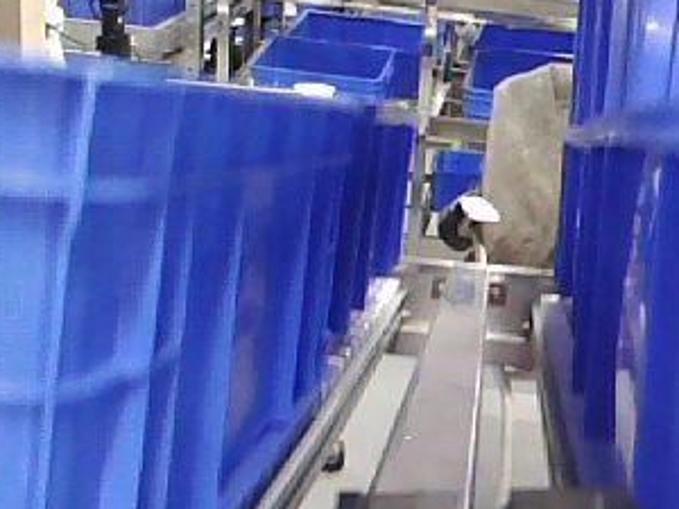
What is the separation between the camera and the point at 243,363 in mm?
446

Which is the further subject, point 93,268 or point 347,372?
point 347,372

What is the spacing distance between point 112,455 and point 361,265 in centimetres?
50.1

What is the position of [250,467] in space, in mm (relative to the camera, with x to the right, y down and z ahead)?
(-36, 87, 461)

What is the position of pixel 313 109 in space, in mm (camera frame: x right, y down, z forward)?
(-11, -61, 475)

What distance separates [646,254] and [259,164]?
0.141 meters

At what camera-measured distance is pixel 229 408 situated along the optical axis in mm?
434

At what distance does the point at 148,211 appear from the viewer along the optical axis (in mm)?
294

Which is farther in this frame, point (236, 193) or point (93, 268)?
point (236, 193)

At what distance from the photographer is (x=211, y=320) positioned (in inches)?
14.93

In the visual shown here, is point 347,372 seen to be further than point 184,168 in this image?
Yes

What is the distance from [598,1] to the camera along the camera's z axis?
2.639ft

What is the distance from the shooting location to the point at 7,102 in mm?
254

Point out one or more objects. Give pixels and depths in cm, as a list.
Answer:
- ribbed blue crate [46, 367]: 27.0 cm

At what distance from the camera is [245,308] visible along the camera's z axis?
432 millimetres

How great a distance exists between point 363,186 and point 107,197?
0.452 metres

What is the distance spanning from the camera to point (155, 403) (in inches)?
12.75

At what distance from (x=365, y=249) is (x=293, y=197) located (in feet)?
1.125
